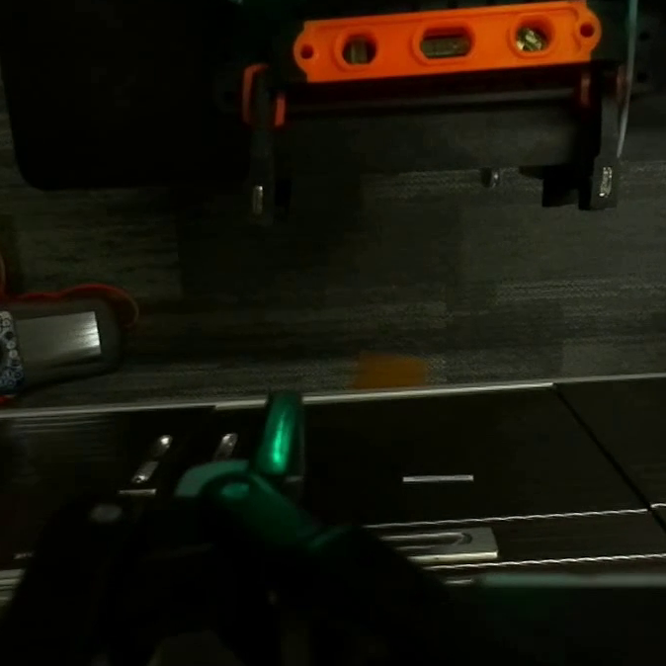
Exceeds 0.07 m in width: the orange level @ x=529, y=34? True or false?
false
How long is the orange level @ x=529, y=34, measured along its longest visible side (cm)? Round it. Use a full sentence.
The longest measurement of the orange level @ x=529, y=34 is around 20 cm.
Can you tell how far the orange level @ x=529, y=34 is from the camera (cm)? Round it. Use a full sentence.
The camera is separated from the orange level @ x=529, y=34 by 46 cm.
